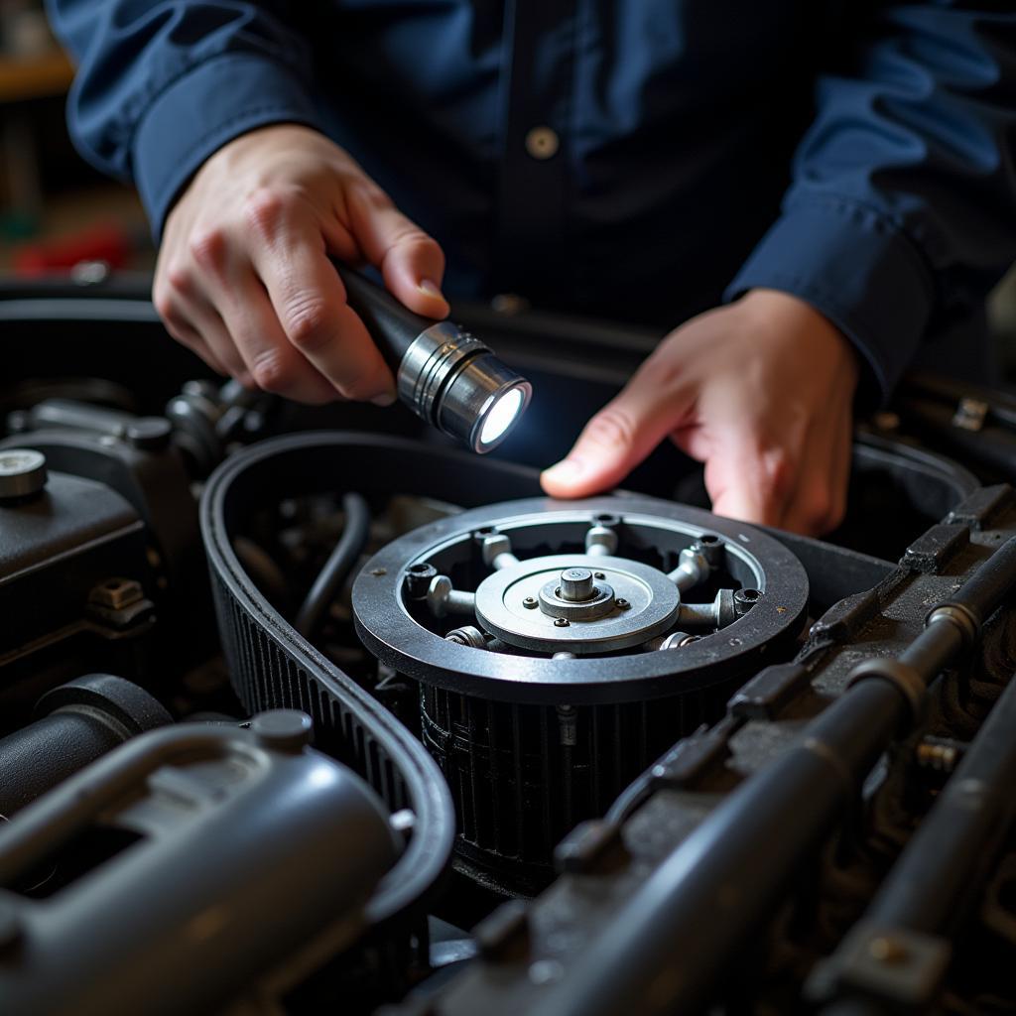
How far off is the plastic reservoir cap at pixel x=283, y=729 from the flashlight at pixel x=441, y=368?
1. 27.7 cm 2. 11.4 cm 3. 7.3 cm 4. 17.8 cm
1

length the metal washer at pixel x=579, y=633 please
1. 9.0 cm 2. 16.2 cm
1

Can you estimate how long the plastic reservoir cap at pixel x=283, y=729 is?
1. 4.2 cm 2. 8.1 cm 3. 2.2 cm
3

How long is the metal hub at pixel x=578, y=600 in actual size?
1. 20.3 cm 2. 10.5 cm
1

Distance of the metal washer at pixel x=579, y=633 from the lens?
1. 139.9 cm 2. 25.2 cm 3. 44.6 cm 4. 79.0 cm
4

